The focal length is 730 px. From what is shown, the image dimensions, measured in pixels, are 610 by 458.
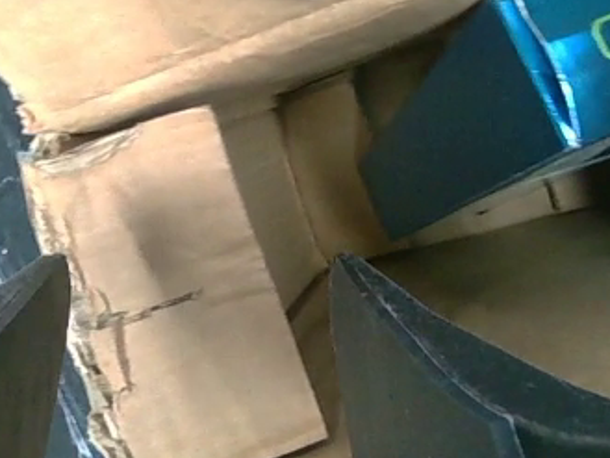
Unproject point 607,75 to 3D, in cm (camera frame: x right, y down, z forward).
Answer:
(6.4, -3.3, 16.2)

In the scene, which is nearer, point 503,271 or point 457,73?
point 457,73

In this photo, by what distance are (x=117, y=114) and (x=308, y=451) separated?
0.097 meters

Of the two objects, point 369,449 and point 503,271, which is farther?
point 503,271

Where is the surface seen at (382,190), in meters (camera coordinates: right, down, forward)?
(0.032, -0.017, 0.314)

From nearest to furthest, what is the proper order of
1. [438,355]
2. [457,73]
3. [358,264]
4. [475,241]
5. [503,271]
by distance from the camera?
1. [438,355]
2. [358,264]
3. [457,73]
4. [503,271]
5. [475,241]

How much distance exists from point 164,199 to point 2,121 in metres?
0.281

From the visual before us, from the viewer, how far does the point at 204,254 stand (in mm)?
178

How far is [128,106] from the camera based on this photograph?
163 mm

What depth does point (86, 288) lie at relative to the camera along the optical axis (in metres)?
0.176

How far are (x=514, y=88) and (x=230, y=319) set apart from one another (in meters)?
0.086

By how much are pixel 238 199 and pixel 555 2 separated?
8.2 centimetres

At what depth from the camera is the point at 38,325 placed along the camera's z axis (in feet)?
0.380

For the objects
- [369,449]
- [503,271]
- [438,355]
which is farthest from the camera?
[503,271]

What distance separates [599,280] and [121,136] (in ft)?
0.504

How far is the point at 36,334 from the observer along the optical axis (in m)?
0.115

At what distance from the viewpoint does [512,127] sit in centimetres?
18.1

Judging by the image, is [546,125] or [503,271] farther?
[503,271]

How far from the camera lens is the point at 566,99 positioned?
6.35 inches

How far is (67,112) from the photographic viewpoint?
16.3cm

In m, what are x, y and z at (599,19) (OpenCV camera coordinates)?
(0.062, -0.045, 0.161)

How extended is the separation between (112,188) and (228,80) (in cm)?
3.9

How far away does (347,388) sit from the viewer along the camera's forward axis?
136 millimetres
